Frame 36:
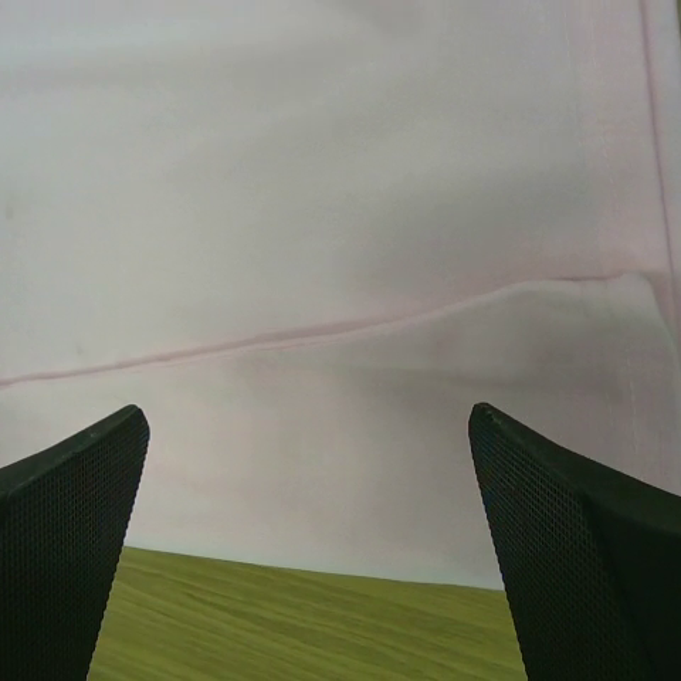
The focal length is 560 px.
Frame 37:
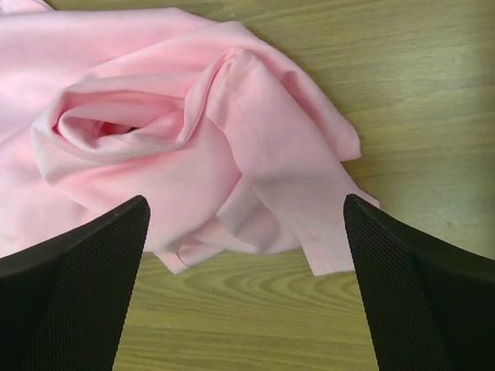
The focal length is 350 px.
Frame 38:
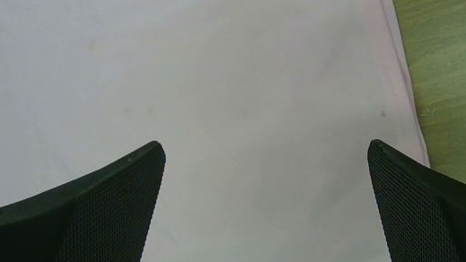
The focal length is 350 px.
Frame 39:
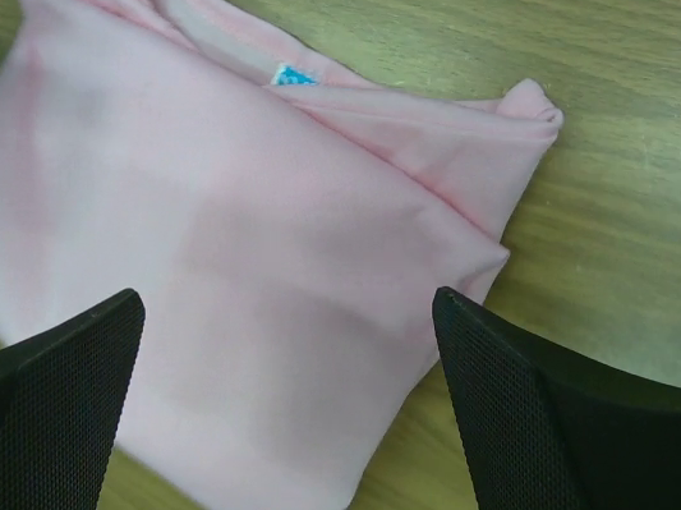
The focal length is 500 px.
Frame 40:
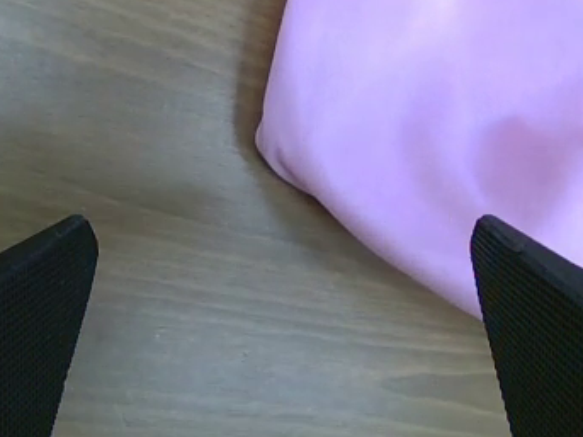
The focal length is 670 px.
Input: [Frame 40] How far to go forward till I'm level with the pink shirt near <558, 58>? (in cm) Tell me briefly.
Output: Something like 10.8 cm.
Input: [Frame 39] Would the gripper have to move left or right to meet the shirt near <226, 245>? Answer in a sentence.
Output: The answer is left.
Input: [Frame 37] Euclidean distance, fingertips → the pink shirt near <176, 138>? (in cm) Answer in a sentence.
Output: The pink shirt near <176, 138> is 8.0 cm away.
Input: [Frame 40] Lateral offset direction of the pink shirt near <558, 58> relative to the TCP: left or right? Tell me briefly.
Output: Right, I think.
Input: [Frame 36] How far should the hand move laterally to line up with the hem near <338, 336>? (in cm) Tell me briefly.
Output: Something like 1.1 cm to the right.
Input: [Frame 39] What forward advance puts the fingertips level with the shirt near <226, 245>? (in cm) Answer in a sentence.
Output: It's 4.9 cm.
